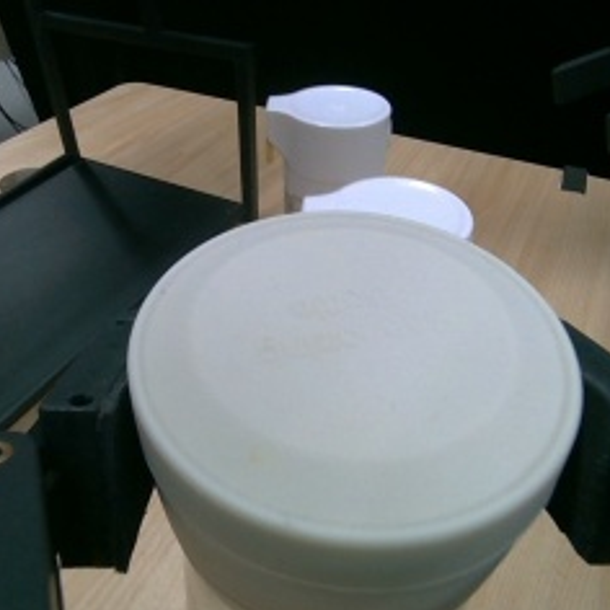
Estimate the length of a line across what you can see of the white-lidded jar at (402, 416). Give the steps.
Physical size ≈ 5.1 cm
Edge pixels: (135, 416), (577, 416)
Size in the image = 577 - 135 = 442 px
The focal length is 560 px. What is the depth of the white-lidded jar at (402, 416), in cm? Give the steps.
Depth = focal length · physical size / size in the image = 560 · 5.1 / 442 = 6.5 cm
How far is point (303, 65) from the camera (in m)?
0.849
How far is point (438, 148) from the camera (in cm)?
57.6
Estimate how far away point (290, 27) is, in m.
0.825
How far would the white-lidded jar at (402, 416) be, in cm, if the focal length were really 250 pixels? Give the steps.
Depth = focal length · physical size / size in the image = 250 · 5.1 / 442 = 2.9 cm
